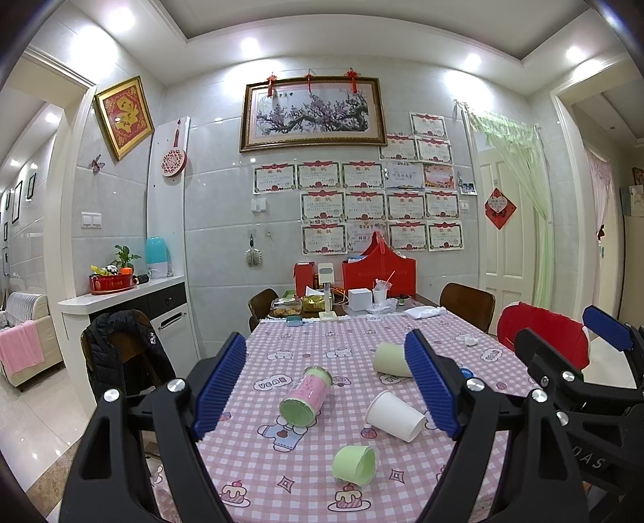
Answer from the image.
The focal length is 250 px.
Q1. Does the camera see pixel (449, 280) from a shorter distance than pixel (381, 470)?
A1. no

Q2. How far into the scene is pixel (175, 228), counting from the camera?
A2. I'd estimate 1.49 metres.

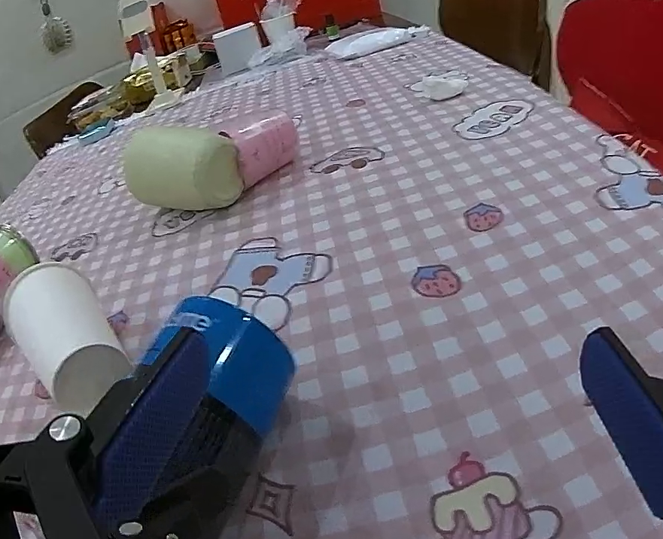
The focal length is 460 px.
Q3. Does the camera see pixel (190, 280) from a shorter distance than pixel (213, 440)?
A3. no

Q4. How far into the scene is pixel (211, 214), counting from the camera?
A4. I'd estimate 0.41 metres.

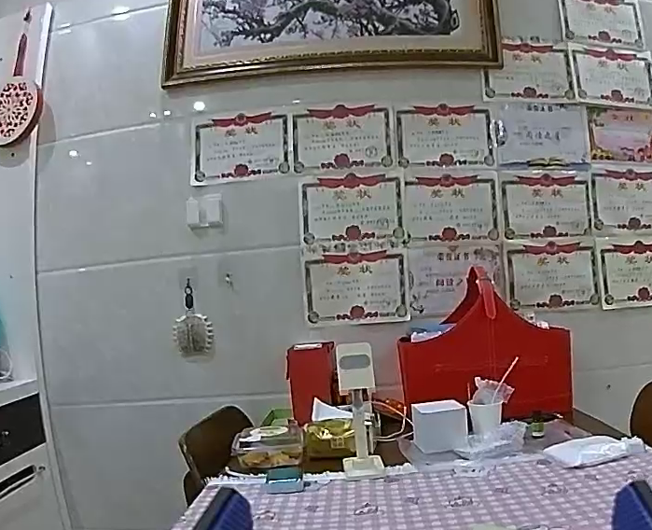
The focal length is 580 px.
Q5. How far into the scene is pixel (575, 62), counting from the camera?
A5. I'd estimate 1.53 metres.

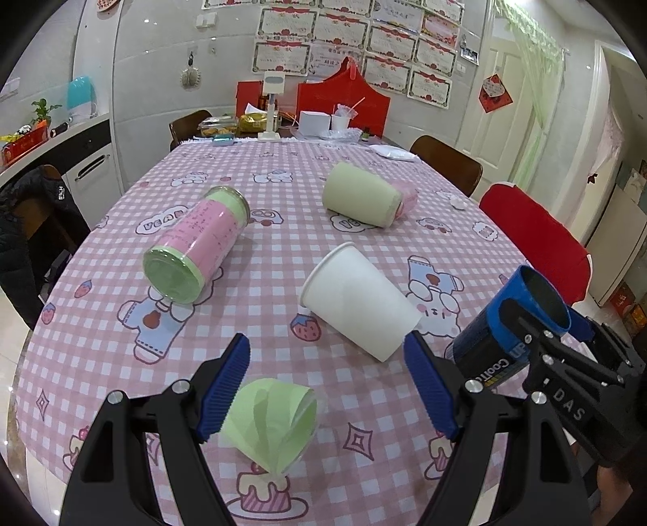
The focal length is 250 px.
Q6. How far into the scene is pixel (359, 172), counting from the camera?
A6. I'd estimate 0.34 metres.

